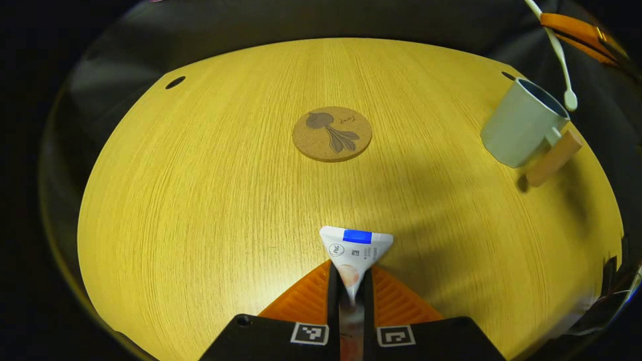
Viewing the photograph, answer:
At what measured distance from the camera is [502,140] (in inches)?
6.37

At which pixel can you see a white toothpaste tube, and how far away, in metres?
(355, 250), 0.124 metres

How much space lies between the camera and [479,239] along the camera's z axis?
138 millimetres

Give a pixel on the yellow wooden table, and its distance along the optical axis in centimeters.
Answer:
(208, 182), 19.5 centimeters

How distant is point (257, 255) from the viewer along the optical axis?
15.2 cm

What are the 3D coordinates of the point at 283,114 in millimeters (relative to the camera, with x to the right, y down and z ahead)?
(-48, -91, 245)

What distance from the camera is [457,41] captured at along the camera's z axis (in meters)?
0.392

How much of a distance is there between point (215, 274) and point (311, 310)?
10.6 cm

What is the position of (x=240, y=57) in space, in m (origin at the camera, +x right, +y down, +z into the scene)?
(-0.200, -0.320, 0.388)

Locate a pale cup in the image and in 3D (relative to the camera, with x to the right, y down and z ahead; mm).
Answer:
[523, 121], at (190, -68, 126)

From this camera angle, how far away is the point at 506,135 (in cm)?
15.3

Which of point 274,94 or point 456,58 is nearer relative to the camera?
point 274,94

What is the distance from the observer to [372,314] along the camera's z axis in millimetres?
75

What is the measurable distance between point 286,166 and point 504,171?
240mm

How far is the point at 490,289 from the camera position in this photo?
11.1 centimetres

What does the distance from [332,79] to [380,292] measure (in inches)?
12.24

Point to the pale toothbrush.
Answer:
(557, 47)

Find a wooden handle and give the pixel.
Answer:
(553, 155)

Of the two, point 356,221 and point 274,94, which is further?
point 274,94

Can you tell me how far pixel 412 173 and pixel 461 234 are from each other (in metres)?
0.078

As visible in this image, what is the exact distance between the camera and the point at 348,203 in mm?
172

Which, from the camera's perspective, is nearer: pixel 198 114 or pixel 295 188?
pixel 295 188

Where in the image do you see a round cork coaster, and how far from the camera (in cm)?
[333,133], 21.3 cm
